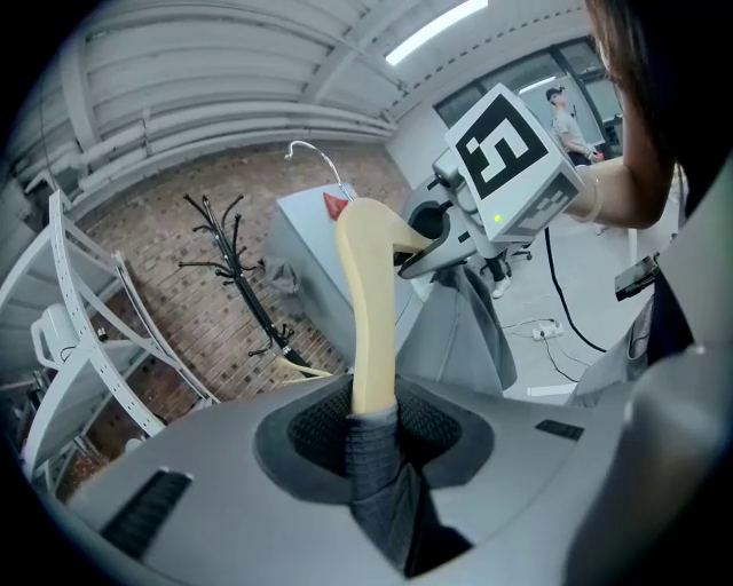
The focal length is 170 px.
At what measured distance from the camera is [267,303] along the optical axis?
108.9cm

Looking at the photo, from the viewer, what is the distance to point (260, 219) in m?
1.142

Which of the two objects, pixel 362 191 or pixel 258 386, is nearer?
pixel 258 386

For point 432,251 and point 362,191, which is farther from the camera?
point 362,191

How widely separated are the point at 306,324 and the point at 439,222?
1242 mm

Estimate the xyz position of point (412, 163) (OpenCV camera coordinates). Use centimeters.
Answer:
(84.0, -243.7, 278.8)

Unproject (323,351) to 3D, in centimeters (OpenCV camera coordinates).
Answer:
(-35.2, 47.6, 128.7)

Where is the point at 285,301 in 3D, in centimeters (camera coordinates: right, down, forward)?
(-34.8, 4.4, 68.6)

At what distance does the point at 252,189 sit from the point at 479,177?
1620mm

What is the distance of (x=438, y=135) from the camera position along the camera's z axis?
2.269m

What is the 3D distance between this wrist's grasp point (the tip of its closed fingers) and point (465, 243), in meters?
0.125

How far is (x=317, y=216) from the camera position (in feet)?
2.474

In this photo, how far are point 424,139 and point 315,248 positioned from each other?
329.3 cm

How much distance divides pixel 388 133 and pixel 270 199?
8.551ft

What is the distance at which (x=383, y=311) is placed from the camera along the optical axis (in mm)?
99

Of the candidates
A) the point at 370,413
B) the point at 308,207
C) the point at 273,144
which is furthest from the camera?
the point at 273,144

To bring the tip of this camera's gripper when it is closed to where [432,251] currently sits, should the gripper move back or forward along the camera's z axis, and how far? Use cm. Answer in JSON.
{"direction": "forward", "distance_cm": 5.2}

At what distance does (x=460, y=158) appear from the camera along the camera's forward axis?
0.314 ft

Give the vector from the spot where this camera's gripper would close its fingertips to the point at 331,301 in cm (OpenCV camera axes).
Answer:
(-19.7, 0.0, 76.0)

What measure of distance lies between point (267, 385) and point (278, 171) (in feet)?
5.802

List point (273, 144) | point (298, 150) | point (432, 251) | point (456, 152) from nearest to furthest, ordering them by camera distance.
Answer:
point (456, 152) < point (432, 251) < point (273, 144) < point (298, 150)

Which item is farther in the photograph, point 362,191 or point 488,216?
point 362,191

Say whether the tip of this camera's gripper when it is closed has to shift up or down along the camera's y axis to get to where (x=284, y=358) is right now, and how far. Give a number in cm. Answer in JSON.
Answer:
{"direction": "down", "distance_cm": 24.6}

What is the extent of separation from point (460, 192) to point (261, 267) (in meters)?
0.750

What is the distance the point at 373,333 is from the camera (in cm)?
9.4

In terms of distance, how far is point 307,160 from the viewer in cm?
153.2

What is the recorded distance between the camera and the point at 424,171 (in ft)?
9.113
